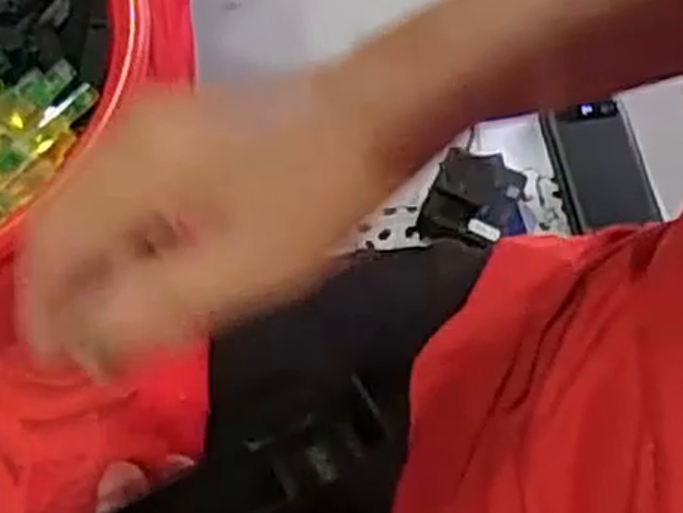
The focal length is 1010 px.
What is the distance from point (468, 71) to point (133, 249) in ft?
0.390

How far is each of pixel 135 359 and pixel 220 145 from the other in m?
0.065

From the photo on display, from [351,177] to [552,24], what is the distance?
9.6 cm

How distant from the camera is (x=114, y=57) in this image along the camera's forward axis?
0.424 meters

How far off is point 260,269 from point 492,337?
149 millimetres

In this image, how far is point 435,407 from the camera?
1.320 feet

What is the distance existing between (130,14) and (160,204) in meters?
0.182

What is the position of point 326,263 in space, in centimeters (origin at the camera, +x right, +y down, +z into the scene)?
(-0.5, 0.2, 29.5)

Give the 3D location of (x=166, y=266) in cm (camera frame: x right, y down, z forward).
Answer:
(-5.0, 0.3, 28.4)

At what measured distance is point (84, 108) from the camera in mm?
417

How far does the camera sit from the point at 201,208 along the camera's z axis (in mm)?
283

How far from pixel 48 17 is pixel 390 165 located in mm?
210

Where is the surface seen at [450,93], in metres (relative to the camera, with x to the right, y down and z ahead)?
(0.034, -0.051, 0.316)

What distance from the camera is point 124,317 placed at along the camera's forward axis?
0.283 m

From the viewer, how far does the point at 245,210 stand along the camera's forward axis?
286mm

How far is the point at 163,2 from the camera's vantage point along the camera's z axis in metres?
0.494

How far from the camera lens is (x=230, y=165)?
0.285 metres

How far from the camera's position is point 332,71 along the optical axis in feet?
1.031
